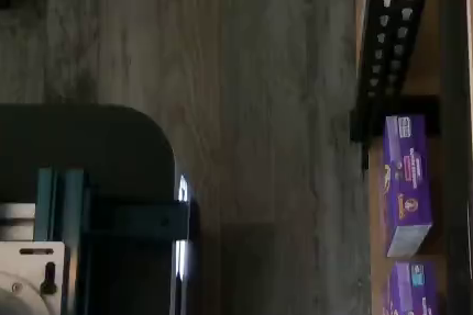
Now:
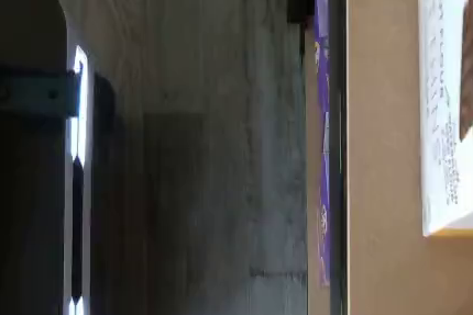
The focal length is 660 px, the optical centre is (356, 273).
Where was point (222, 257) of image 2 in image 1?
out of view
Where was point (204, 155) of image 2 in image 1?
[274, 262]
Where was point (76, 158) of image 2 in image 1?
[178, 275]
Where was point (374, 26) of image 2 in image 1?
out of view
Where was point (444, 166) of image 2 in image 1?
out of view
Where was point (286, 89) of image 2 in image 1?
[349, 200]
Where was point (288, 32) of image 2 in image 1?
[350, 149]
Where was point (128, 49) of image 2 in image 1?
[207, 169]
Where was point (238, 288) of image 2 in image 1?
out of view
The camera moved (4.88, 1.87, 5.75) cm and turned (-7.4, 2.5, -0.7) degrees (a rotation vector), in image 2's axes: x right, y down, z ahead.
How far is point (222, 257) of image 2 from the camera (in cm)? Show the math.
Match in image 1: out of view, so can't triangulate
Depth ≈ 97.0 cm
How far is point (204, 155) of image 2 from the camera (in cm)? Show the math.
Match in image 1: (274, 262)
Lens distortion: small
Without the rotation = (274, 262) rotated by (7.4, -2.5, 0.7) degrees = (244, 175)
Shift in x = 244 − 204 = 40 px
Pixels from centre = 244 − 356 = -112 px
Depth = (focal length × move right − pixels from centre × move ahead) ÷ shift = (660 × 4.88 − (-112) × 5.75) ÷ 40 = (3220.8 − (-644)) ÷ 40 = 3864.8 ÷ 40 = 96.6 cm
